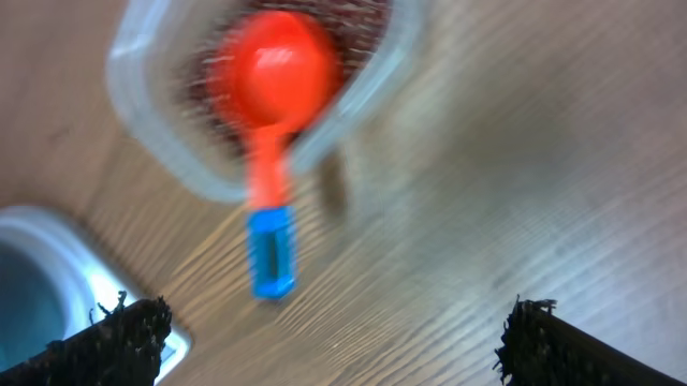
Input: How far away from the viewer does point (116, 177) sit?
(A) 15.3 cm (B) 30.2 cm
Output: (B) 30.2 cm
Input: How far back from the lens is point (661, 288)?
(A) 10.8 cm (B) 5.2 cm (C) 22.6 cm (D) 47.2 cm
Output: (C) 22.6 cm
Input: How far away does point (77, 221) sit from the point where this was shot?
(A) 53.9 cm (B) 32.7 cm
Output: (B) 32.7 cm
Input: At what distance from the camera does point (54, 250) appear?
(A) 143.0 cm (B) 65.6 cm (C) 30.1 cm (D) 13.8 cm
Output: (C) 30.1 cm
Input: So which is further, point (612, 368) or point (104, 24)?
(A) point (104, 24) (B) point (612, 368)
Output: (A) point (104, 24)
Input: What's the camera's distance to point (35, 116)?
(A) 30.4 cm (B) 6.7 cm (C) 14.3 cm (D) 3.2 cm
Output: (A) 30.4 cm
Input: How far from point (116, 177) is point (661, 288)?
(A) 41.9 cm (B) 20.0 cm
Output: (A) 41.9 cm
